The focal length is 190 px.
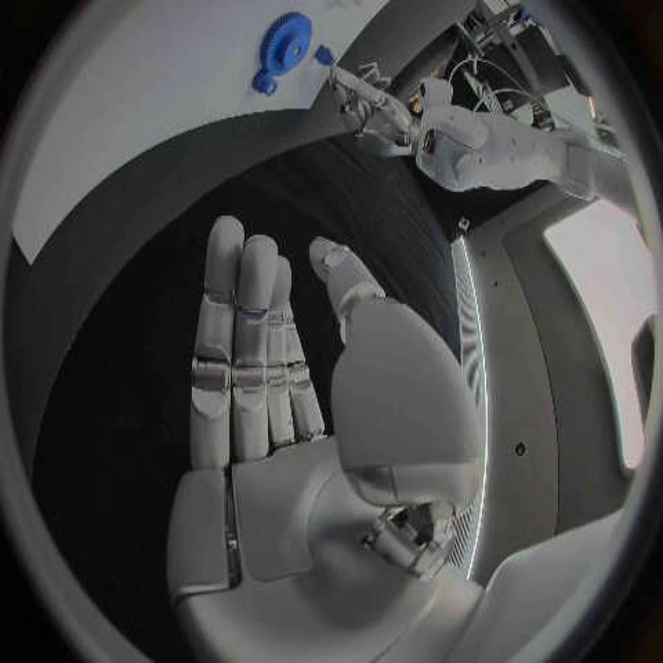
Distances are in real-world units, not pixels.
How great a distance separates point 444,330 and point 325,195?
4.297 ft

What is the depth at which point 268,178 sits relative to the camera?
2.248 feet

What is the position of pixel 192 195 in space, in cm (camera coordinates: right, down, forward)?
(-17.2, -14.1, 18.1)

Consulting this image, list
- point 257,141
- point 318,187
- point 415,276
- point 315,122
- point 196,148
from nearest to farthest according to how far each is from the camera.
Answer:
point 196,148
point 257,141
point 315,122
point 318,187
point 415,276

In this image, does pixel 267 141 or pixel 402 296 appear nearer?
pixel 267 141

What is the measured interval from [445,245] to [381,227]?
1617 millimetres

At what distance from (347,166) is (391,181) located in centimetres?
65.5

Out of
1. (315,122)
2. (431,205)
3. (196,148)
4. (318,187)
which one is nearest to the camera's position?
(196,148)

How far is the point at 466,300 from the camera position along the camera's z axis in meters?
1.796

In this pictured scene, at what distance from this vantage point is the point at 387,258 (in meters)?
1.110

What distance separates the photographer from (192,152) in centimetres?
13.3

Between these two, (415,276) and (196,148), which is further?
(415,276)

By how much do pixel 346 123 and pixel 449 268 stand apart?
6.933ft

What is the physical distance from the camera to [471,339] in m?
1.559

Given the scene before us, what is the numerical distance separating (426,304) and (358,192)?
32.66 inches

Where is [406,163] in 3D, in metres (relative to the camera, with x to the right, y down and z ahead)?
(1.089, -1.806, 1.992)

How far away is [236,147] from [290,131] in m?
0.138

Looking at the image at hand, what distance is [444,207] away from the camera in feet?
7.041

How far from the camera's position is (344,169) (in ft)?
3.437

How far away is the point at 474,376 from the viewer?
1.383 m

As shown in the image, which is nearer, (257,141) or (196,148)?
(196,148)

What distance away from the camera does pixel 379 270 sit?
1030 mm

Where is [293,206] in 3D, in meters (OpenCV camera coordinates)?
(-0.141, -0.436, 0.741)
